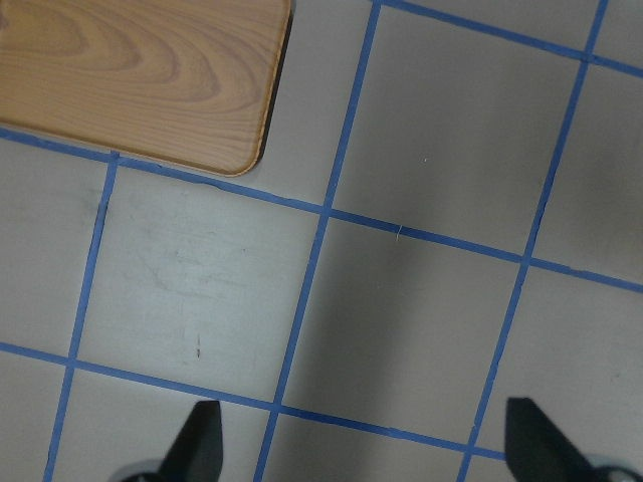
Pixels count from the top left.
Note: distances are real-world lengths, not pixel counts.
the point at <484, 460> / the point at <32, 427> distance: 21.2 inches
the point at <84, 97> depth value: 19.8 inches
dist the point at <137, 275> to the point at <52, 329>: 4.6 inches
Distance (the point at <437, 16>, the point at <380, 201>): 8.4 inches
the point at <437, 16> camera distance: 20.2 inches
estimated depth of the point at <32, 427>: 21.2 inches
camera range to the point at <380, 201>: 20.8 inches
